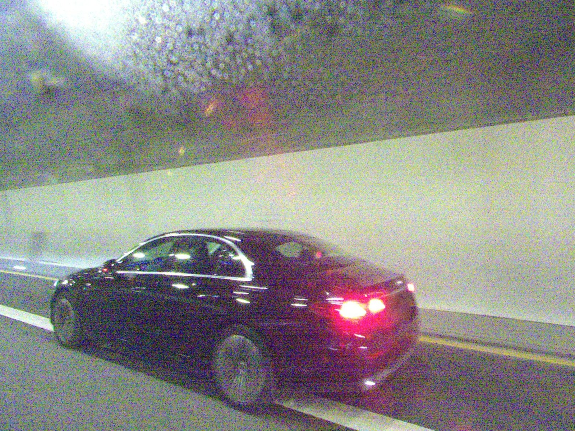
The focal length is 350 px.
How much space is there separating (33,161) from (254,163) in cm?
1067

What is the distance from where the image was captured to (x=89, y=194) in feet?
42.3

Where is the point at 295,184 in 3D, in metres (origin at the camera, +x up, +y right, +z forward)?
(0.67, 0.18, 7.92)

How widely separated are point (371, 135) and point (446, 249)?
96.2 inches

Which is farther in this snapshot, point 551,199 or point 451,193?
point 451,193

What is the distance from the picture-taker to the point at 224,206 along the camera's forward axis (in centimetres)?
926

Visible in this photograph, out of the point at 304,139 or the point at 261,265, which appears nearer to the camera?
the point at 261,265

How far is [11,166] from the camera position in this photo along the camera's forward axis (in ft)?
50.7

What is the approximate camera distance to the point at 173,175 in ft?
33.2

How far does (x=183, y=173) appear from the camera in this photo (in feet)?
32.4

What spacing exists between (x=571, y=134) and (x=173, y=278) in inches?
227

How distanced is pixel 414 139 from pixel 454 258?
84.6 inches

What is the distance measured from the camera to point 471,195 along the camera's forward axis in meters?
5.89

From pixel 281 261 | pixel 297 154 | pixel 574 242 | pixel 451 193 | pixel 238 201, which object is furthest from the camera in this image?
pixel 238 201

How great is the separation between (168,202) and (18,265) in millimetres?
7119

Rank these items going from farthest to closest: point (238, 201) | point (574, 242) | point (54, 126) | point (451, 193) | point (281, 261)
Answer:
point (54, 126)
point (238, 201)
point (451, 193)
point (574, 242)
point (281, 261)

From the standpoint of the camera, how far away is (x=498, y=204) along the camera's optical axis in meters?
5.67

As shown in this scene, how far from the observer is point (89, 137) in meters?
11.5

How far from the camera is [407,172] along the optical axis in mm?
6457

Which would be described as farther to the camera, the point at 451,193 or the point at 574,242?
the point at 451,193

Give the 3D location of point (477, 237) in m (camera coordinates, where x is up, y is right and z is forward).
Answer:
(-0.37, 3.23, 5.83)

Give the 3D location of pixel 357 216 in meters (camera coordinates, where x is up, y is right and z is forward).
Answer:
(-0.02, 1.42, 7.10)

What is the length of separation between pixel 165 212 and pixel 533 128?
9.20 metres
